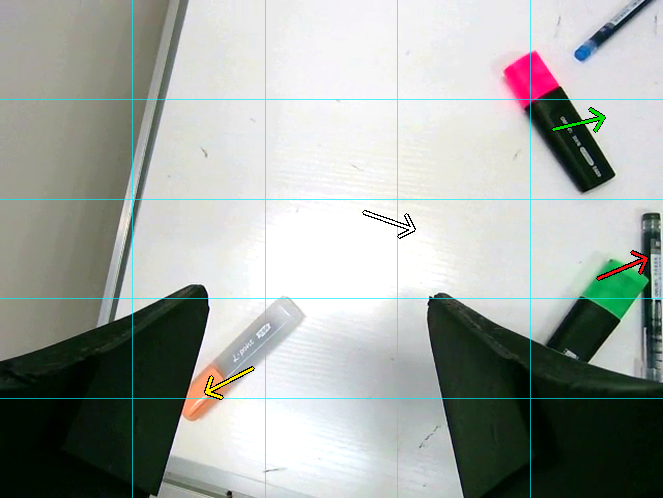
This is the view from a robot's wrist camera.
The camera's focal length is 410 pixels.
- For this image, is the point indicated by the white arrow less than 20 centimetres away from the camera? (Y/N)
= N
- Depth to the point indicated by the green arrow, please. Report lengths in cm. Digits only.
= 28.5
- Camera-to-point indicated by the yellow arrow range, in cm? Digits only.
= 29.5
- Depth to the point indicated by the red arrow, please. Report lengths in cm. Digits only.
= 26.8
